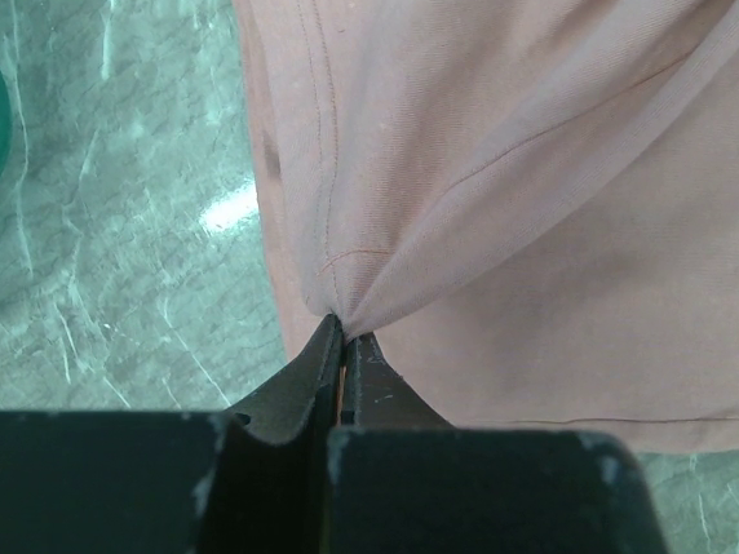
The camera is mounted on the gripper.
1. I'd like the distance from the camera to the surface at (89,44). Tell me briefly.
The distance from the camera to the surface at (89,44) is 0.219 m.
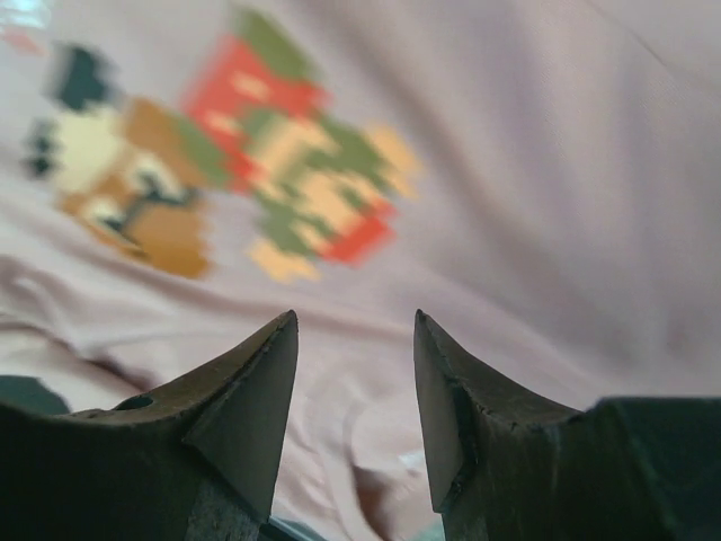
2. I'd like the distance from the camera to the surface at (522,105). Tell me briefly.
The distance from the camera to the surface at (522,105) is 0.148 m.
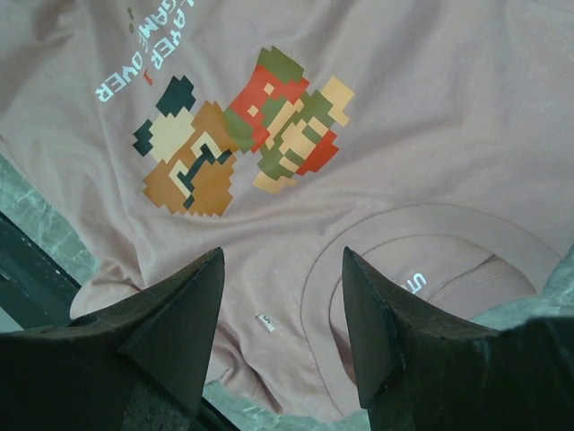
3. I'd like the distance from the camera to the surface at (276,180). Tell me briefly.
The distance from the camera to the surface at (276,180) is 0.269 m.
